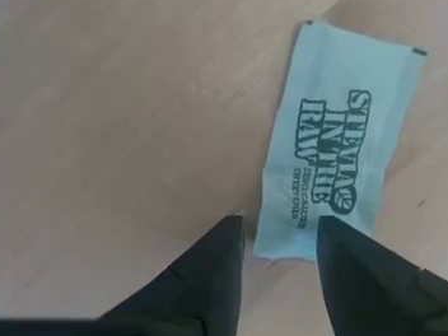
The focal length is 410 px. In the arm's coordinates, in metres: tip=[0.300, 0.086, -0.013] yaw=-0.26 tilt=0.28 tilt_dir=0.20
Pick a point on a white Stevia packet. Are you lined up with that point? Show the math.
White Stevia packet: at (353, 77)
Going straight down, the gripper lands at: (272, 244)
Gap right in the picture ≈ 0.019 m
Gap up in the picture ≈ 0.043 m
Picture right, in the arm's axes = (cos(yaw), sin(yaw)) = (cos(-0.26), sin(-0.26)) = (0.966, -0.257)
Picture up, in the arm's axes = (-sin(yaw), cos(yaw)) = (0.257, 0.966)
Move = gap right * picture right + gap up * picture up = 0.019 * (0.966, -0.257) + 0.043 * (0.257, 0.966) = (0.029, 0.037) m
Target = tip + move = (0.300, 0.086) + (0.029, 0.037) = (0.329, 0.123) m
Length of the move = sqrt(0.029^2 + 0.037^2) = 0.047 m
Lined up (within 0.02 m)? 0.047 >= 0.02, so no
